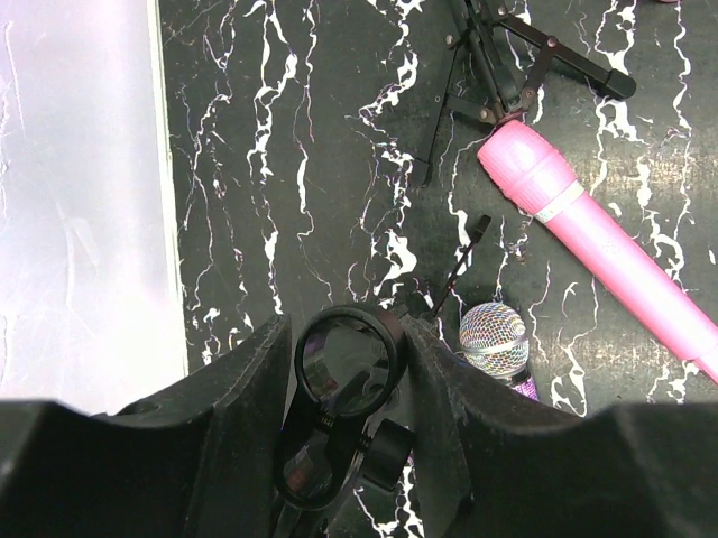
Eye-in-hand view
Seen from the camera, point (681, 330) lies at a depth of 29 centimetres.
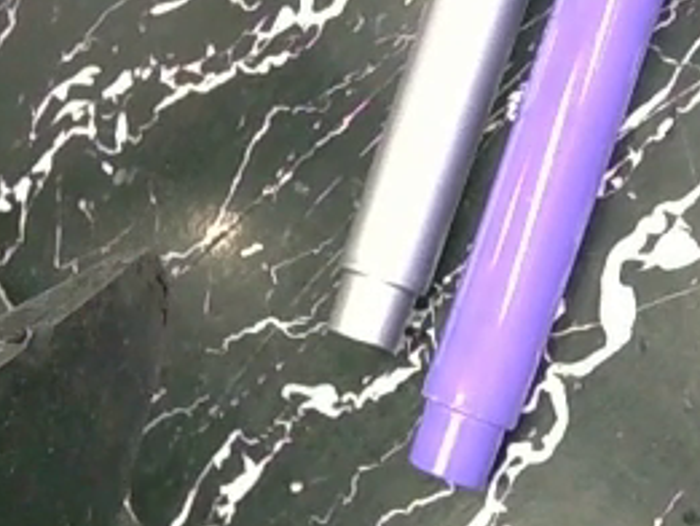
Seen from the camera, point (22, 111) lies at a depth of 46 centimetres.
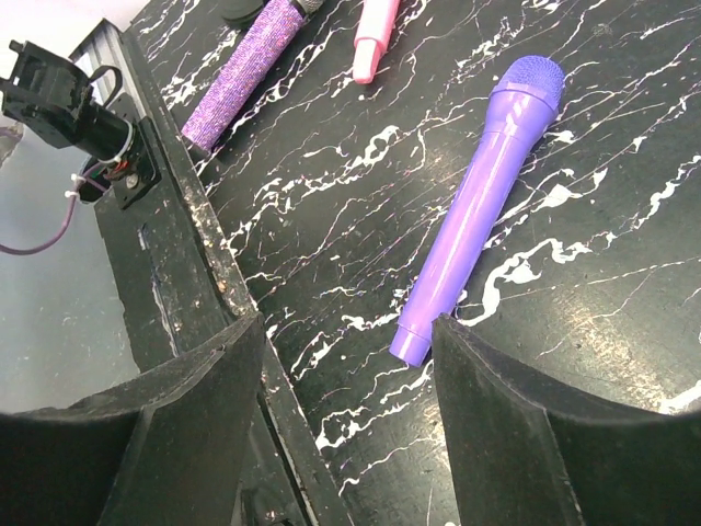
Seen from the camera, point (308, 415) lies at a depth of 34 centimetres.
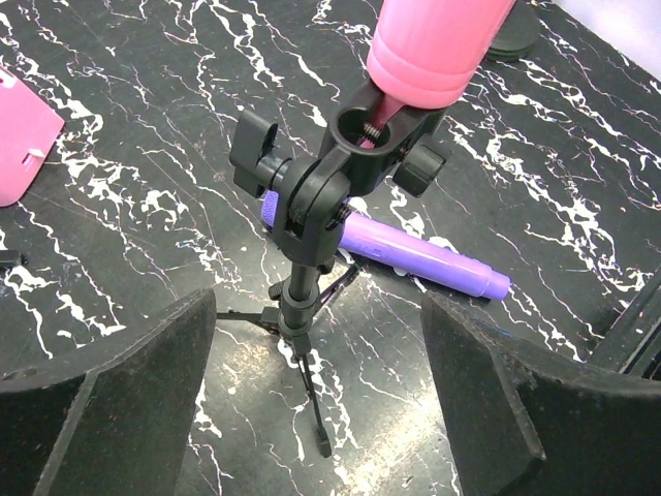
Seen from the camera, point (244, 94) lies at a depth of 44 centimetres.
